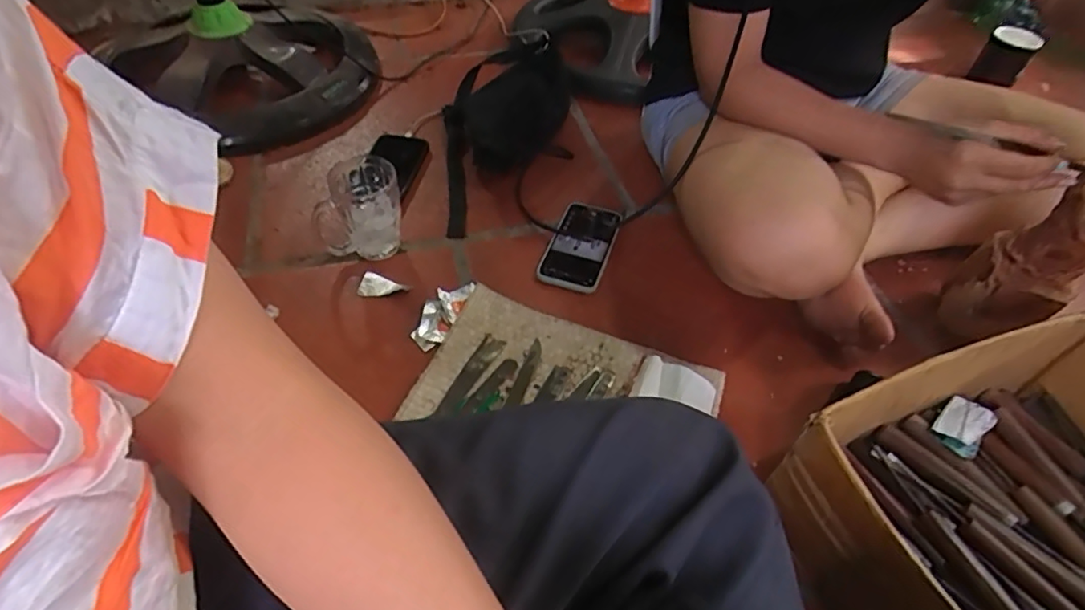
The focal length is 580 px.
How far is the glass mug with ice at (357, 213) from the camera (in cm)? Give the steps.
Edge pixels: (366, 154), (366, 260)
Real size ≈ 13.4 cm
Size in pixels = 260 - 154 = 106 px
Depth = focal length · real size / size in pixels = 580 · 13.4 / 106 = 73.3 cm
